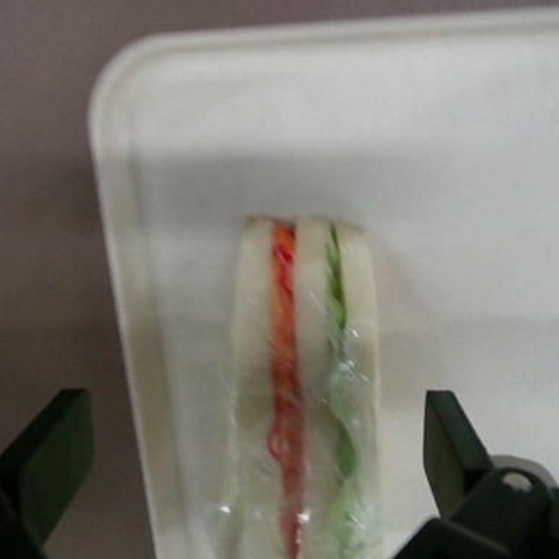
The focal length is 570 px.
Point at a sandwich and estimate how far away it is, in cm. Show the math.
Pixel: (302, 450)
Edge pixels: (232, 388), (377, 388)
Apparent size = 377 - 232 = 145 px
True size ≈ 5.0 cm
Distance from the camera = focal length · true size / apparent size = 570 · 5.0 / 145 = 19.7 cm
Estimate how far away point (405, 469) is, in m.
0.245
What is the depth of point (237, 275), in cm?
21.3
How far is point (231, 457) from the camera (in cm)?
19.0
